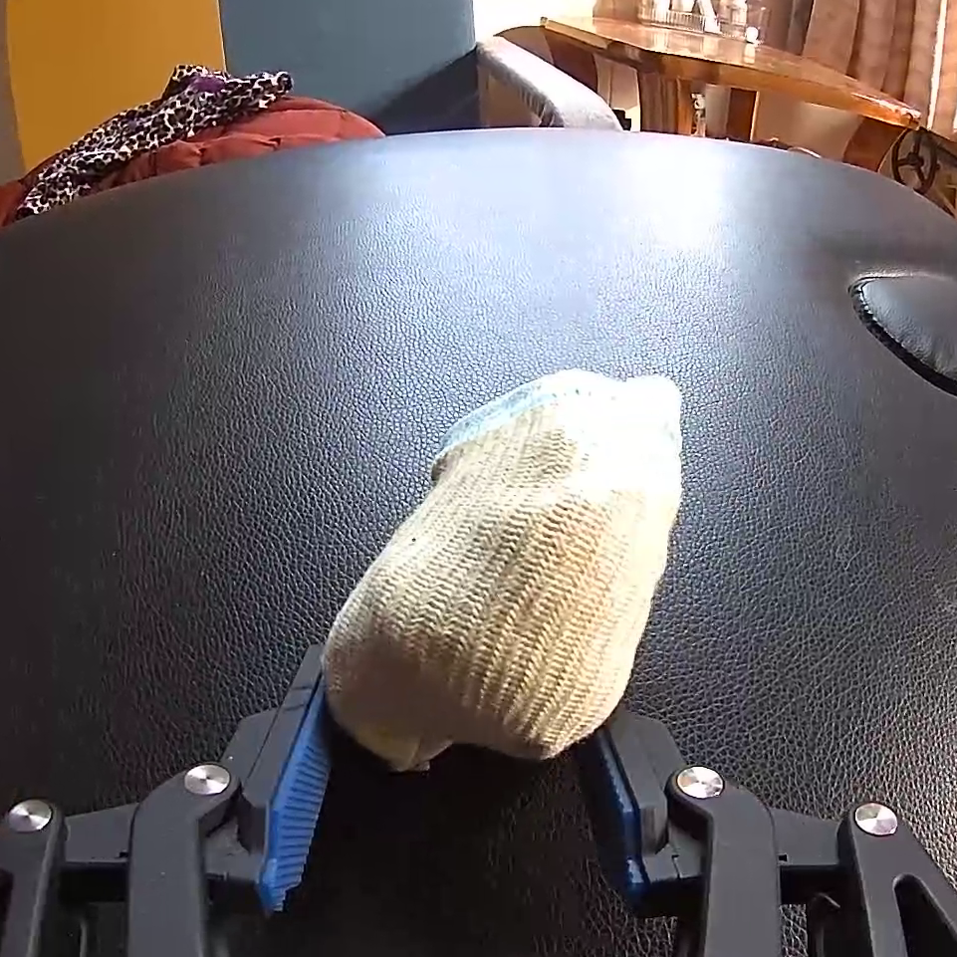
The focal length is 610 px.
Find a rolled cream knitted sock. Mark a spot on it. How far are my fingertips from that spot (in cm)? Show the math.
Where the fingertips would meet: pixel (455, 672), depth ~ 12.9 cm
Rolled cream knitted sock: pixel (533, 572), depth ~ 8.0 cm
Ahead = object depth - fingertip depth = 8.0 - 12.9 = -4.9 cm
Right of the fingertips ~ 1.0 cm
Down from the fingertips ~ -2.8 cm
Distance = sqrt(ahead**2 + right**2 + down**2) = sqrt((-4.9)**2 + 1.0**2 + (-2.8)**2) = 5.7 cm
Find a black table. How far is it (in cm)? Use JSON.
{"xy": [354, 283], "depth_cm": 24.7}
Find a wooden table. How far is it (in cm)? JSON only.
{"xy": [732, 59], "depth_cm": 62.9}
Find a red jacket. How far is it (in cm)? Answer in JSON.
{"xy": [274, 128], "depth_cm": 50.6}
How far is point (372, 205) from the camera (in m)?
0.301
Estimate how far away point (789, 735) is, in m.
0.118
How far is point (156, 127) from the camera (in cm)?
51.2
